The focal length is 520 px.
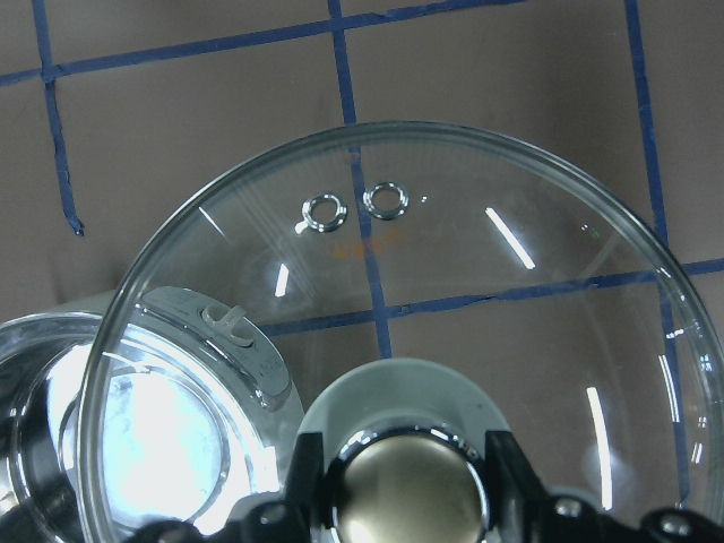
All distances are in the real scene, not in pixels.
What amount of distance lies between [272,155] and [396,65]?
264mm

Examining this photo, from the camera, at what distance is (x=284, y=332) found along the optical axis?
16.27 inches

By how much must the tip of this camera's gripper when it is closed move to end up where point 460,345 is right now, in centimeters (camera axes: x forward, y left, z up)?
(27.1, -6.5, -0.4)

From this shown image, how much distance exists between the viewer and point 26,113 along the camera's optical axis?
0.43 m

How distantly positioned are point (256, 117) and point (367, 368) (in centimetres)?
31.9

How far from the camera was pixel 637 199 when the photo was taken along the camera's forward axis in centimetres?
42.2

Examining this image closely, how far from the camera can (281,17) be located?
421 millimetres

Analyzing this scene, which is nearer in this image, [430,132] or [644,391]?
[430,132]

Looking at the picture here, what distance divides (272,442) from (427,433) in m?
0.19

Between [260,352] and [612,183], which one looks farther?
[612,183]

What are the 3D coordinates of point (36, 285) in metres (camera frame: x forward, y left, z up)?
(0.436, 0.278, -0.015)

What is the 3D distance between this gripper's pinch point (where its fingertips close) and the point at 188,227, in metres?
0.12

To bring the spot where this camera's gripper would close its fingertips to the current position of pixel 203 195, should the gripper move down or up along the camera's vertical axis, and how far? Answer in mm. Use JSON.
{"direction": "up", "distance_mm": 88}

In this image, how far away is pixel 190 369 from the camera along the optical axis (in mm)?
283

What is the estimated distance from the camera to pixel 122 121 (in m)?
0.43

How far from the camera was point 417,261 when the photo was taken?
39.3cm

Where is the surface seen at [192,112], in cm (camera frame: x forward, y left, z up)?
(42.6, 14.3, 12.7)

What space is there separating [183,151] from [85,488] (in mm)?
296

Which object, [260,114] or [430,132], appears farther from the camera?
[260,114]

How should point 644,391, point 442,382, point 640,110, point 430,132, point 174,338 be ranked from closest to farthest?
point 442,382, point 430,132, point 174,338, point 644,391, point 640,110

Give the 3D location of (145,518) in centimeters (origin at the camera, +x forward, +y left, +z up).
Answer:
(38.3, 16.4, -18.4)

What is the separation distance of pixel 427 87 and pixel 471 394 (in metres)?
0.33

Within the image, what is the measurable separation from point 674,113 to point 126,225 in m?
0.46

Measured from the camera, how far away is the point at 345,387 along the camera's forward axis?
0.512 feet

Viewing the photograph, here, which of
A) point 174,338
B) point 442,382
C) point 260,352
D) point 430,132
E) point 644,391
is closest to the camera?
point 442,382

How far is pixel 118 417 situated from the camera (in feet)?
1.20

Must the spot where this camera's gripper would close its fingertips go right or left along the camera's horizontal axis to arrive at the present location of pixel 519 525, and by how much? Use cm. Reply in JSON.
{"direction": "right", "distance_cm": 2.4}
